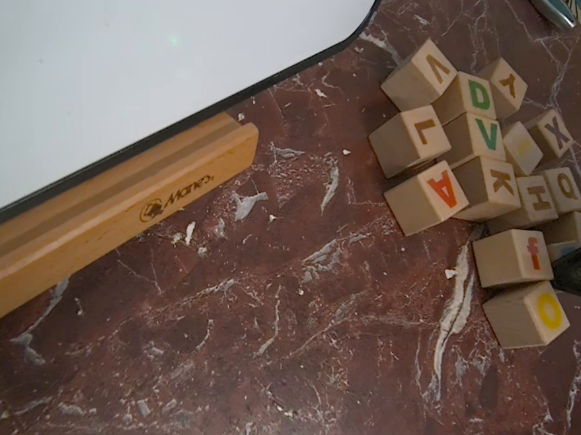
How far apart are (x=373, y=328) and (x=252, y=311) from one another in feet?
0.257

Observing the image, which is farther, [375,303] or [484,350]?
[484,350]

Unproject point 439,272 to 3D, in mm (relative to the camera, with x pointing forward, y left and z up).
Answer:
(313, -92, -35)

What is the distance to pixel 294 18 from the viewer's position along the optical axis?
0.199 m

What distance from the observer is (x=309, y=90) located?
0.990 feet

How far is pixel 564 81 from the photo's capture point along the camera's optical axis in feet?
1.571

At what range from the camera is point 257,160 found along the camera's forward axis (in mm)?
263

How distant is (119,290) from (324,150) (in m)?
0.155

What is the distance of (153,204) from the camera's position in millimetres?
161

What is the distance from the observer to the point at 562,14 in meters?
0.491

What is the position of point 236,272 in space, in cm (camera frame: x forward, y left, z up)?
(23.3, 3.0, -2.7)

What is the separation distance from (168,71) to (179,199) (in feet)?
0.148

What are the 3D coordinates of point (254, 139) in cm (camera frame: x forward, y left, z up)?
(19.0, 1.7, 3.1)

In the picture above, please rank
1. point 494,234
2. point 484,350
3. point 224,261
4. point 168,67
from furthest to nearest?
1. point 494,234
2. point 484,350
3. point 224,261
4. point 168,67

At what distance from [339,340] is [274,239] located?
6.4 cm

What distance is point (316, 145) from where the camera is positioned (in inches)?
11.43

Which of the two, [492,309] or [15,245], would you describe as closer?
[15,245]

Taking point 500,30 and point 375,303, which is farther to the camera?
point 500,30

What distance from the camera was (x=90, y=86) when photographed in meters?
0.134

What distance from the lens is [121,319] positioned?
193 millimetres

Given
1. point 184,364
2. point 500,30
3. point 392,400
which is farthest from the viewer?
point 500,30

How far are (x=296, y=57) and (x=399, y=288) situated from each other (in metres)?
0.147

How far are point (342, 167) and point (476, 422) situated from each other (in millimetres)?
165
